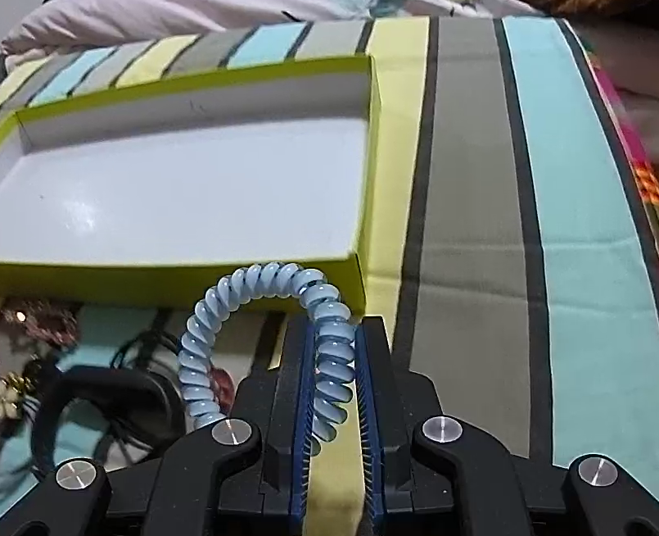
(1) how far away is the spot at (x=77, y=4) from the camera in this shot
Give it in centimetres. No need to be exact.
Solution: 63 cm.
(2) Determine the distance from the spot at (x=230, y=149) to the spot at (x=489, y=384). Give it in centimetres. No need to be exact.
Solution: 19 cm.
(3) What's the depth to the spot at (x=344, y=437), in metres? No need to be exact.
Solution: 0.16 m.
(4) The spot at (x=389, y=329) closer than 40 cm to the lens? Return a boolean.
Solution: True
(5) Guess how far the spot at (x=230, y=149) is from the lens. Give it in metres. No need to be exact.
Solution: 0.28 m.
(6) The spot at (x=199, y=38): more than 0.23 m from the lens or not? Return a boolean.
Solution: True
